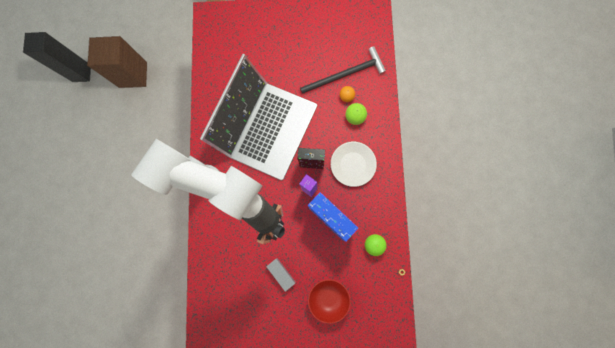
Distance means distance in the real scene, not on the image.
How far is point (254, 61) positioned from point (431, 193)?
122.0cm

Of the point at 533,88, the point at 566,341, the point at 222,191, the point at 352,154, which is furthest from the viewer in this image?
the point at 533,88

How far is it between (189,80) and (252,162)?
42.95 inches

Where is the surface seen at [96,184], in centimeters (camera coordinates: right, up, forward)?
(-123.5, -6.2, 207.2)

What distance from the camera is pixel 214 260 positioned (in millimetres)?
1300

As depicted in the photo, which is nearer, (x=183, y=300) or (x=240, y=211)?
(x=240, y=211)

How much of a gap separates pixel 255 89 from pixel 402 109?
1.065 metres

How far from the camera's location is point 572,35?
83.42 inches

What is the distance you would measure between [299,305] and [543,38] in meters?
2.117

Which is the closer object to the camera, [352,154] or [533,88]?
[352,154]

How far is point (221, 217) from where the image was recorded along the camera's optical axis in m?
1.324

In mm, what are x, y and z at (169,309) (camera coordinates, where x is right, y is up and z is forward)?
(-762, -746, 1949)

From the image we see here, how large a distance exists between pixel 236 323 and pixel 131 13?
2023mm

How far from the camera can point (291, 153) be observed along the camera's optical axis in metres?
1.341

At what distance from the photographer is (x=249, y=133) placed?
1.358m

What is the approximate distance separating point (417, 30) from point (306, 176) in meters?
1.504

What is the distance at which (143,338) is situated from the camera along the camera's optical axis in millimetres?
1930

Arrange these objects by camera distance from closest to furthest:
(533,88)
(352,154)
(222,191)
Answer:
(222,191)
(352,154)
(533,88)

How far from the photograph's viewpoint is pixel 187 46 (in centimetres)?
218.9

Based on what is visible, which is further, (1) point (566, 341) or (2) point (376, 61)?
(1) point (566, 341)

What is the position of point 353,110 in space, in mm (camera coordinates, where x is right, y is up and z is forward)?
(169, 233, 1297)

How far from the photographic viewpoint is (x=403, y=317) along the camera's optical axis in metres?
1.249

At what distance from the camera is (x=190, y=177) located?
71.9 centimetres
